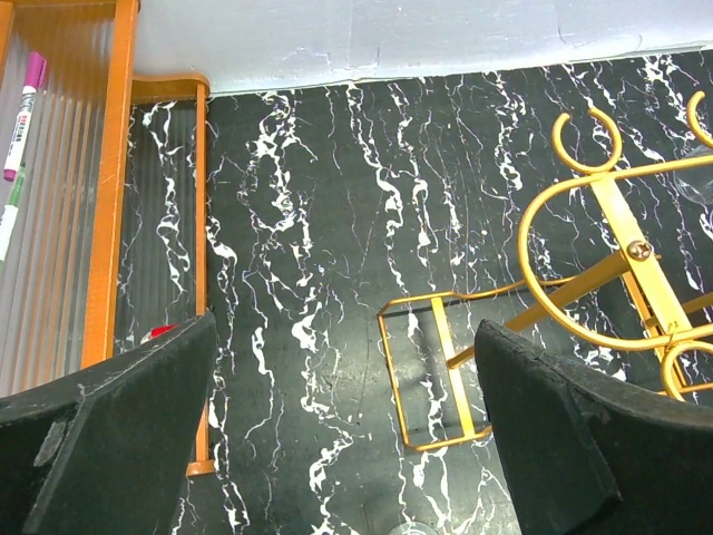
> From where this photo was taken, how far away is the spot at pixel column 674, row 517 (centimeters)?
Maybe 6 centimeters.
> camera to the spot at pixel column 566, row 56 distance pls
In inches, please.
The camera is 26 inches from the spot at pixel column 566, row 56.
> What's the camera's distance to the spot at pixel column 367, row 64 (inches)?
It's roughly 24 inches from the lens.
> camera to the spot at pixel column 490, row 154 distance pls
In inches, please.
Looks like 23 inches.
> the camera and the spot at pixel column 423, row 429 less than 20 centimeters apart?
nope
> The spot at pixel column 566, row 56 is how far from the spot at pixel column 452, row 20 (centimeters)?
That's roughly 21 centimeters.
